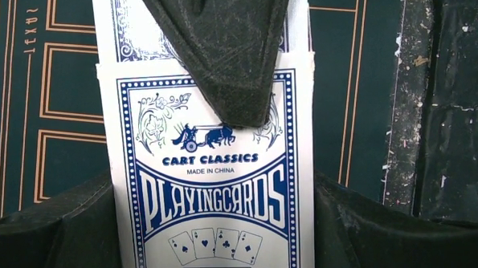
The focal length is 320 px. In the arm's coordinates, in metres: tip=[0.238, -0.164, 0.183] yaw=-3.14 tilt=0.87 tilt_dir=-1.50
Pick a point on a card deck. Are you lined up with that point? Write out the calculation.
Card deck: pixel (247, 243)
Spot straight below the gripper: (215, 161)
Offset right in the picture ≈ 0.013 m
Offset up in the picture ≈ 0.003 m
Picture right, in the arm's axes = (cos(yaw), sin(yaw)) = (cos(-3.14), sin(-3.14)) = (-1.000, -0.002)
Picture up, in the arm's axes = (-sin(yaw), cos(yaw)) = (0.002, -1.000)
Move = offset right × picture right + offset up × picture up = 0.013 × (-1.000, -0.002) + 0.003 × (0.002, -1.000) = (-0.013, -0.003) m
Target = tip + move = (0.238, -0.164) + (-0.013, -0.003) = (0.225, -0.167) m
Length of the move = √((-0.013)² + (-0.003)²) = 0.013 m
Lined up (within 0.02 m)? 0.013 < 0.02, so yes
